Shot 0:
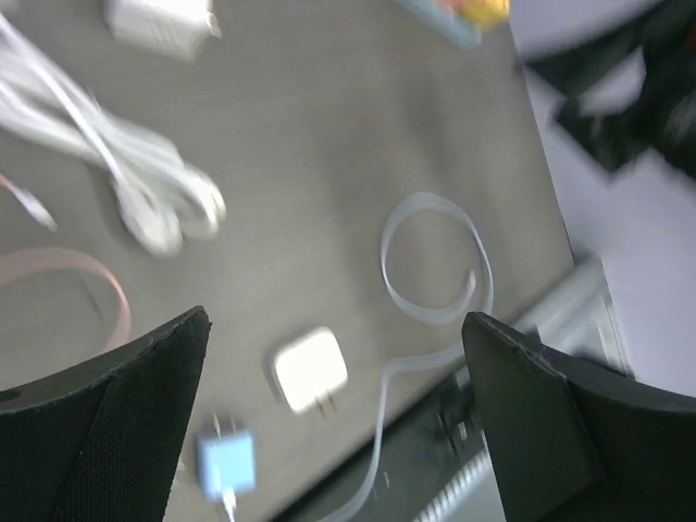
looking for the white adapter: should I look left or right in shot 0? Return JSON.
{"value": "left"}
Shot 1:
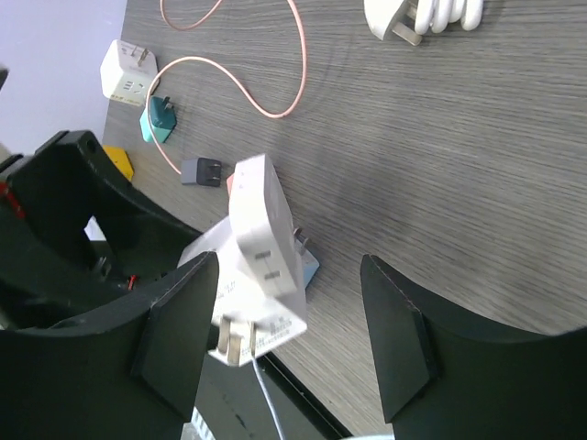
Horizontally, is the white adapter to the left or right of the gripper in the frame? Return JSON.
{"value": "left"}
